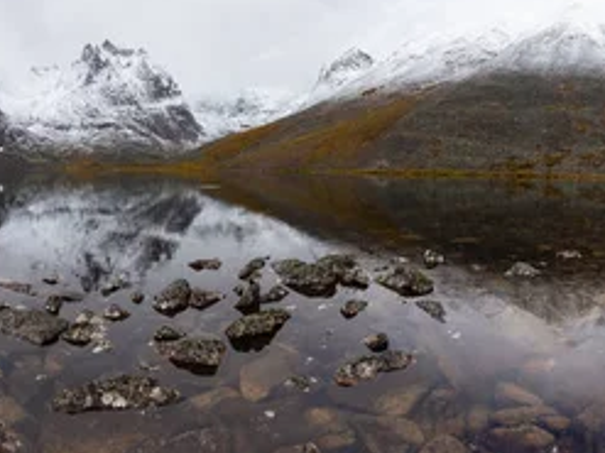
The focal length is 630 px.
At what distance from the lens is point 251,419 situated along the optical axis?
1745 cm

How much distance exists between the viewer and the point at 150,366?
2112 centimetres

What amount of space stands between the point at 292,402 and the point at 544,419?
6815mm

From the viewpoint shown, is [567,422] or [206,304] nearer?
[567,422]

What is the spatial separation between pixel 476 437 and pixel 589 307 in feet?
51.7

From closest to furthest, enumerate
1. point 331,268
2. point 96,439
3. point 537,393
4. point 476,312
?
point 96,439 → point 537,393 → point 476,312 → point 331,268

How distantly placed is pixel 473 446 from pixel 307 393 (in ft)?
16.4

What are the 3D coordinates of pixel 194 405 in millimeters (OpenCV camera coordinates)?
(-3100, 5009, 18206)

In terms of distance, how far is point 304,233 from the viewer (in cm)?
5691

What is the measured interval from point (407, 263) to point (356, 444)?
2475 centimetres

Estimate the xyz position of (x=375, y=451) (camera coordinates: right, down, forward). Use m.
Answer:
(1.73, 5.44, 16.05)

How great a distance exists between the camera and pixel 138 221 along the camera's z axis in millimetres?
67998

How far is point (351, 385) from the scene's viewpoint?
19.9 m

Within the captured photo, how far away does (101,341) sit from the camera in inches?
913

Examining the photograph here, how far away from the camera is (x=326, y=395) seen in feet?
62.7

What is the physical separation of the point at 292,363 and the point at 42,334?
9.52m

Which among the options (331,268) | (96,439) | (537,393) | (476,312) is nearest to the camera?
(96,439)

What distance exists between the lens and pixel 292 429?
17000 mm

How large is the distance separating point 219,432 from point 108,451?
2753 mm

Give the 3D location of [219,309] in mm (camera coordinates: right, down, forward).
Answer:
(-3837, 3708, 28730)

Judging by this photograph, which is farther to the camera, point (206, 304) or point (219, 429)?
point (206, 304)

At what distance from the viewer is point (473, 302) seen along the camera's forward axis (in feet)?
100
